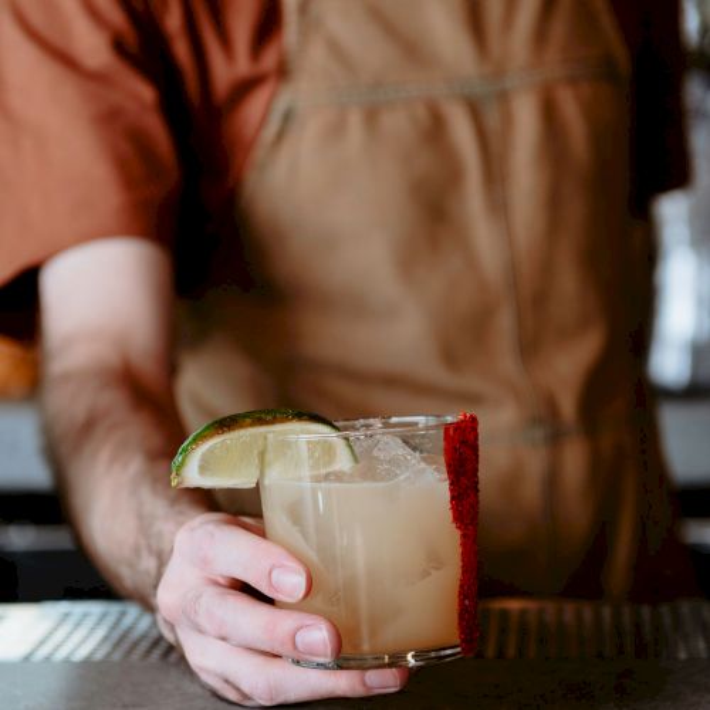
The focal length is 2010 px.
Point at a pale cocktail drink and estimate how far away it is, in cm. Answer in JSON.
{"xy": [374, 537], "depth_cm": 77.5}
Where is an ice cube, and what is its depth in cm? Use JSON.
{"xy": [392, 460], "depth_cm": 77.3}
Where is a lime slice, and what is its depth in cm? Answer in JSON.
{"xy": [259, 450], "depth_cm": 78.7}
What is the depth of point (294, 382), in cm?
116.7
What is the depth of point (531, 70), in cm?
117.1
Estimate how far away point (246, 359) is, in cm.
117.1
